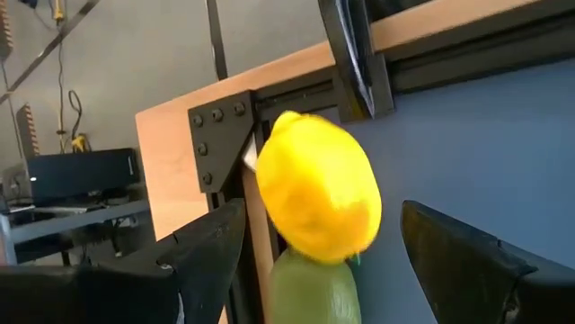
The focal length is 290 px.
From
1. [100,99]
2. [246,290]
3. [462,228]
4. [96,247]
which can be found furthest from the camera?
[100,99]

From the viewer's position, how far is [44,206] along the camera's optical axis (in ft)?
4.77

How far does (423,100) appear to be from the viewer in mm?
135

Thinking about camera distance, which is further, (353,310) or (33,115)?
(33,115)

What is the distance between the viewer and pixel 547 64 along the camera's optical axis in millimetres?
110

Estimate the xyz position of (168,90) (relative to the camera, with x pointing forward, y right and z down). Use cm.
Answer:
(154.6, -64.9, -39.6)

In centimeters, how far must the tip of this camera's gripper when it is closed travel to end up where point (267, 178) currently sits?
3.1

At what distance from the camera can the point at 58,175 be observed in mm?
1499

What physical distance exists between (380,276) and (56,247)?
213.3 cm

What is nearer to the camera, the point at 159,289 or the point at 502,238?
the point at 159,289

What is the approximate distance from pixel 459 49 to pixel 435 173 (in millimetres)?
54

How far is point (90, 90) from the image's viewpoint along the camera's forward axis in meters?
2.07

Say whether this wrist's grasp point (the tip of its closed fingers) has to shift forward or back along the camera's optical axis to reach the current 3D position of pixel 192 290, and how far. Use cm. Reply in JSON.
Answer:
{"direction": "back", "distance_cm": 3.3}

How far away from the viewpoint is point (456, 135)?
0.427ft

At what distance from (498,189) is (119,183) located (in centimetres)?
191.6

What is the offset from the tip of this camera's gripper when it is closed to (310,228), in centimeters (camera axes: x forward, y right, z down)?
(1.3, -0.2, 0.8)

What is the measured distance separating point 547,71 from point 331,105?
0.284 ft

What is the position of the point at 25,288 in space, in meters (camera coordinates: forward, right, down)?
(0.035, -0.032, 0.015)

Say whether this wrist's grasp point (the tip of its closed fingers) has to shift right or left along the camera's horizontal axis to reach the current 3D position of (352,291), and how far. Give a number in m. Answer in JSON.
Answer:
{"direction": "right", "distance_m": 0.020}

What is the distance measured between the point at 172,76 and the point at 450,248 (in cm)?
165.6

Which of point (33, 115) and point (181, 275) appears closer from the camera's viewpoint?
point (181, 275)

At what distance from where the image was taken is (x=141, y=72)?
167.6cm

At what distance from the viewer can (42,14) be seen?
2336 mm

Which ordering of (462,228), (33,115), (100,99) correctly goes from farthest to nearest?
(33,115)
(100,99)
(462,228)

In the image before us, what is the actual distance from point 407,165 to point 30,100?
355.2cm

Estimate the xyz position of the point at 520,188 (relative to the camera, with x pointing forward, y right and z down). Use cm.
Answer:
(12.0, 9.6, 1.0)

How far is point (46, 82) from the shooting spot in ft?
8.11
